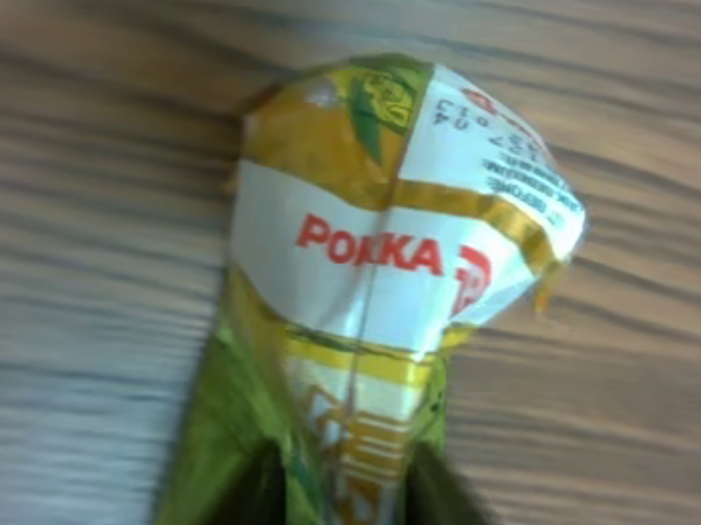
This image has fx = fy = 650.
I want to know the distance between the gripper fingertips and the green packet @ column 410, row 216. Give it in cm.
about 4.1 cm

